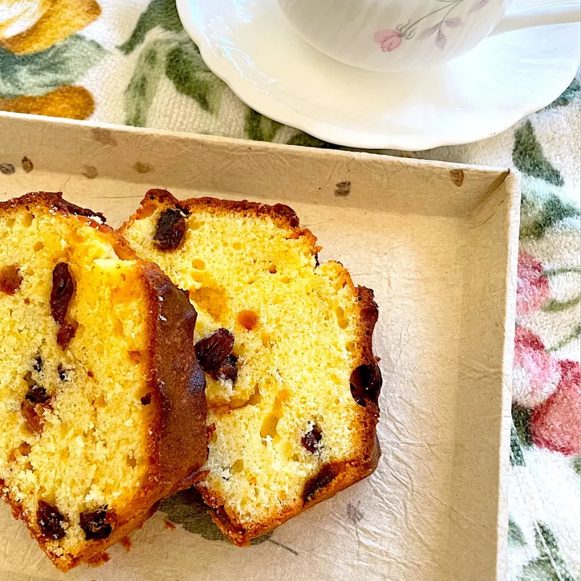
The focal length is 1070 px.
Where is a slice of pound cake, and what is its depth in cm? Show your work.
Location: (270, 354)
Endpoints: (222, 202), (312, 504)
Apparent size = sqrt((312 - 222)^2 + (504 - 202)^2) = 315 px
True size ≈ 8.8 cm
Depth = focal length * true size / apparent size = 1070 * 8.8 / 315 = 29.9 cm
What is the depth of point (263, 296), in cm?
30.4
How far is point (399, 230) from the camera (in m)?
0.330
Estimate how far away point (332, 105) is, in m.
0.329
